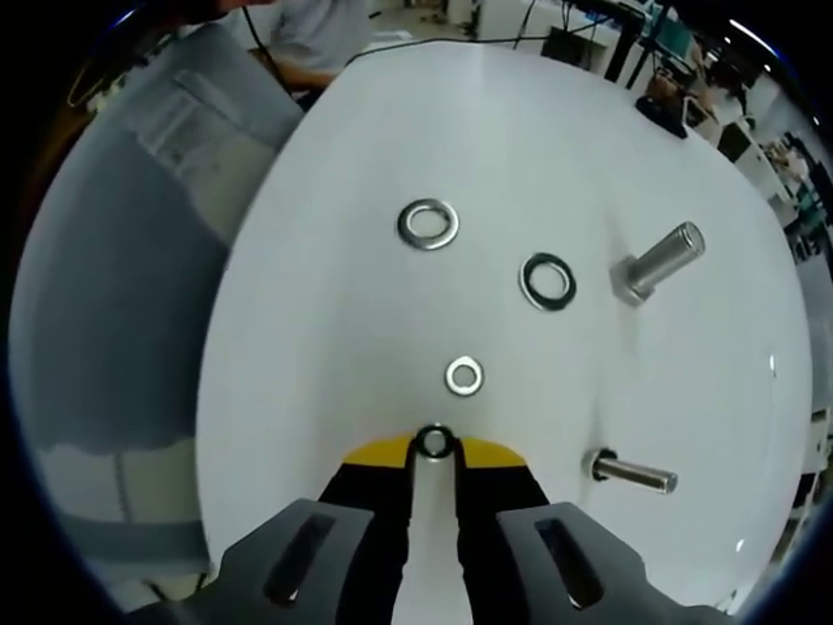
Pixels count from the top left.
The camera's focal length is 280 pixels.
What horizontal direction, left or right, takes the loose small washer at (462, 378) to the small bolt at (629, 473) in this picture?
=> right
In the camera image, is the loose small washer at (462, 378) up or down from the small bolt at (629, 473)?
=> up
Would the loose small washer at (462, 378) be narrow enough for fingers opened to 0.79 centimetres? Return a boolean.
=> False
